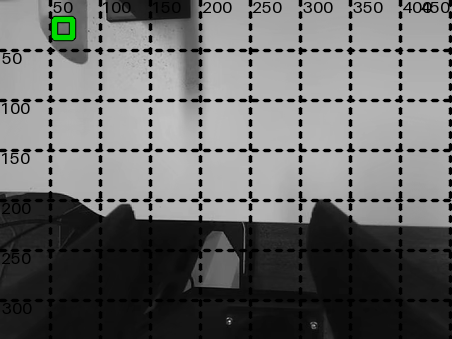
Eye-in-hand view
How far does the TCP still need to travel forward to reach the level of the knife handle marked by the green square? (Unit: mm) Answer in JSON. {"value_mm": 86}
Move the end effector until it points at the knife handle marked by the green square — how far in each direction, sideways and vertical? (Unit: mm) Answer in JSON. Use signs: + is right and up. {"right_mm": -77, "up_mm": 59}
